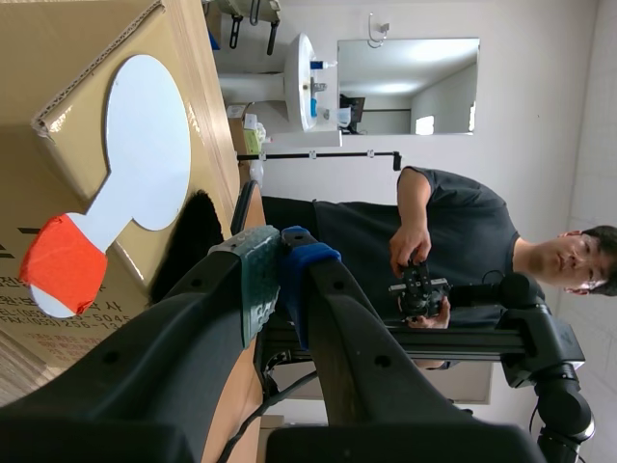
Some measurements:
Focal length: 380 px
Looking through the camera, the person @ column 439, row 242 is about 3.5 ft away.
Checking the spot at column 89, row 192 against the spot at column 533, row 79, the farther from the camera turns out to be the spot at column 533, row 79.
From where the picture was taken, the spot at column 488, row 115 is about 8.6 ft away.
